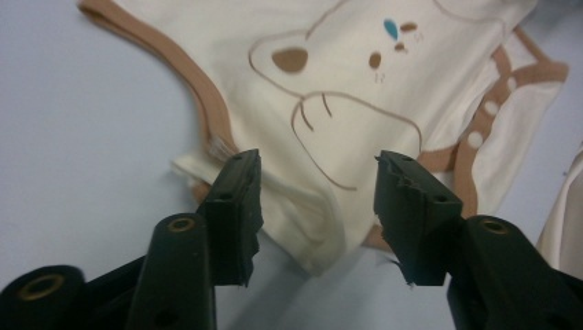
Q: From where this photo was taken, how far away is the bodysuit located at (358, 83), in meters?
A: about 0.18 meters
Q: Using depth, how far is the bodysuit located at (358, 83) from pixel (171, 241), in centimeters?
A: about 14 centimeters
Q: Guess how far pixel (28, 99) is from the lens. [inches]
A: about 6 inches
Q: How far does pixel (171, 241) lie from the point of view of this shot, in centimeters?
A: about 6 centimeters
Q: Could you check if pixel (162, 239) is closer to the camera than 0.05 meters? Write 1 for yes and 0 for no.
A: 0
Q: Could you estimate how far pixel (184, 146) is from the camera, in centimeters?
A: about 15 centimeters
